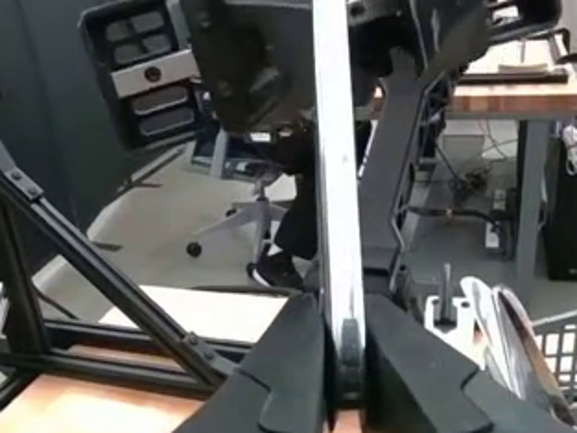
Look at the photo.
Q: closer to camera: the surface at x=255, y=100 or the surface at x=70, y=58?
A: surface at x=255, y=100
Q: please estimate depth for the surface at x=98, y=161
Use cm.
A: 335
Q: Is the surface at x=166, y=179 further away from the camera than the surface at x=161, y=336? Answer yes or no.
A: Yes.
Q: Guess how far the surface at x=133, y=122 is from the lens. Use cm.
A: 23
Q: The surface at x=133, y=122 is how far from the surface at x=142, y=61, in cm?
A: 2
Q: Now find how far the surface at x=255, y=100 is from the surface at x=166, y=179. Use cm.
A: 378
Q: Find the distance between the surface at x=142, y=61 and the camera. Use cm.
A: 22
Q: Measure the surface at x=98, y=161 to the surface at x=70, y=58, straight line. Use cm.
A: 58
